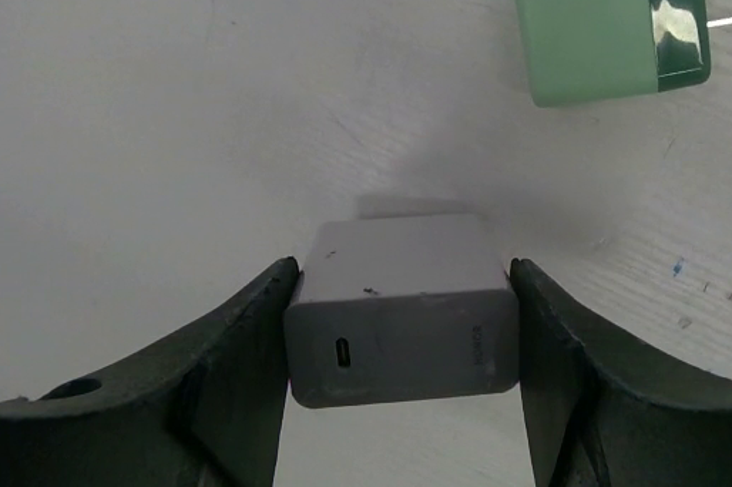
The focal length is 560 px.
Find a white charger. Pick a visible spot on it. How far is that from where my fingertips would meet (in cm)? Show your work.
Where the fingertips would meet: pixel (410, 268), depth ≈ 14.8 cm
White charger: pixel (400, 313), depth ≈ 12.5 cm
Forward = object depth - fingertip depth = 12.5 - 14.8 = -2.3 cm
Right of the fingertips ≈ -0.1 cm
Down from the fingertips ≈ 0.7 cm
Distance = √(forward² + right² + down²) = √((-2.3)² + (-0.1)² + 0.7²) = 2.4 cm
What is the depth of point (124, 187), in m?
0.215
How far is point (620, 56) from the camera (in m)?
0.136
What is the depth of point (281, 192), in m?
0.199
